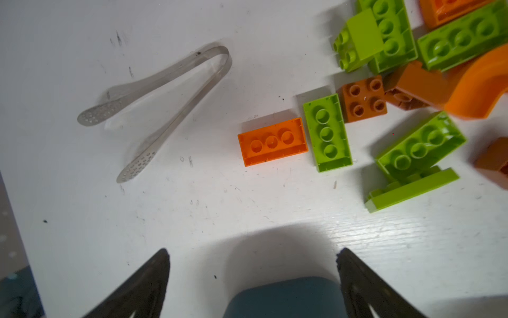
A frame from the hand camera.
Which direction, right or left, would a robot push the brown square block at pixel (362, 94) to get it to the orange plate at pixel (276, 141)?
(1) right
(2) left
2
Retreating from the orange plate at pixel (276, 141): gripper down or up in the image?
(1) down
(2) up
1
